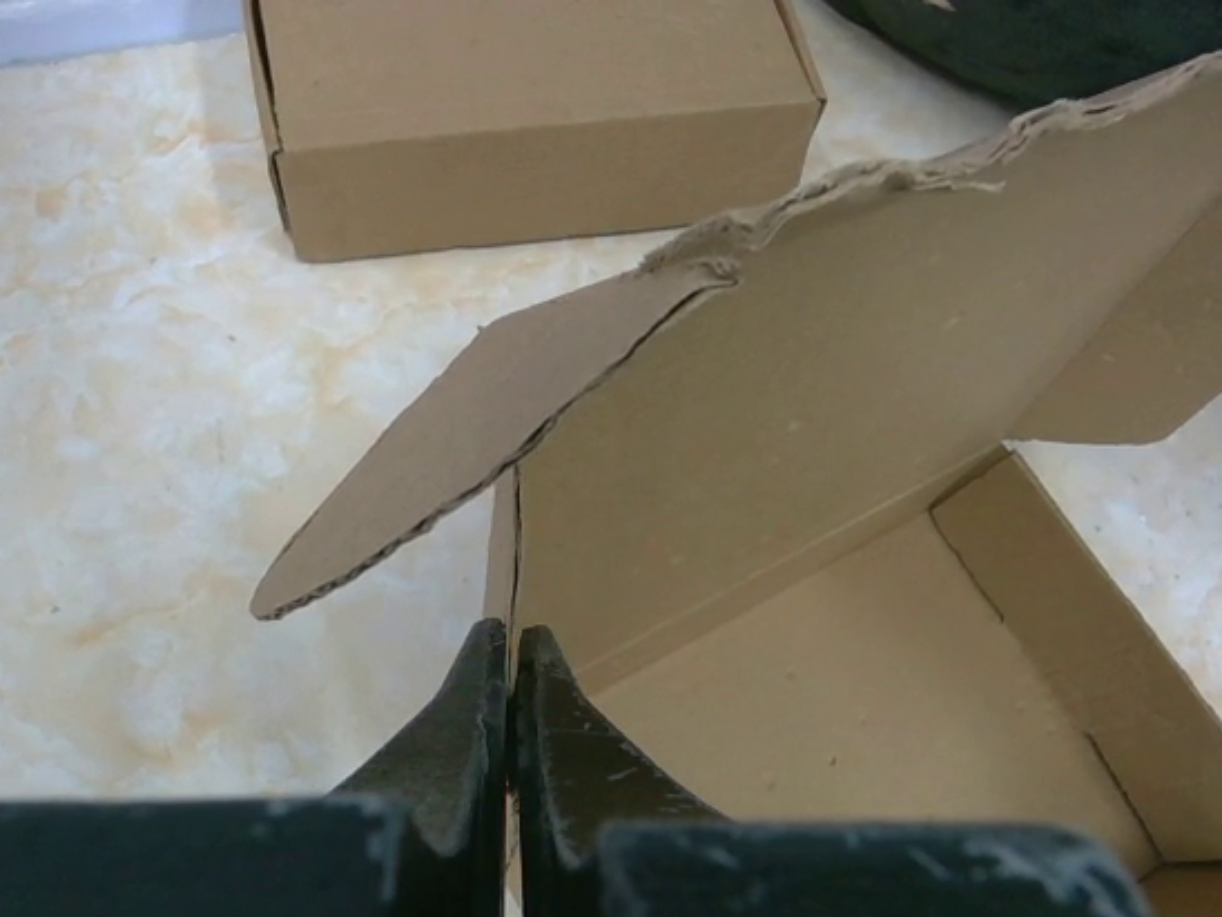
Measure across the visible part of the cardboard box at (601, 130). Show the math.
Real size ≈ 25.8 cm
Edge pixels: (266, 130), (812, 130)
Apparent size = 812 - 266 = 546 px
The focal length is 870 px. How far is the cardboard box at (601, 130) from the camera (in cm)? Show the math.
Depth = focal length * real size / apparent size = 870 * 25.8 / 546 = 41.1 cm
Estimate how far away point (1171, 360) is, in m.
0.296
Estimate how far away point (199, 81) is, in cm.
45.6
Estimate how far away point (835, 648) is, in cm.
37.6
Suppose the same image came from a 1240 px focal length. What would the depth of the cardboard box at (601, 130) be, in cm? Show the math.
Depth = focal length * real size / apparent size = 1240 * 25.8 / 546 = 58.6 cm
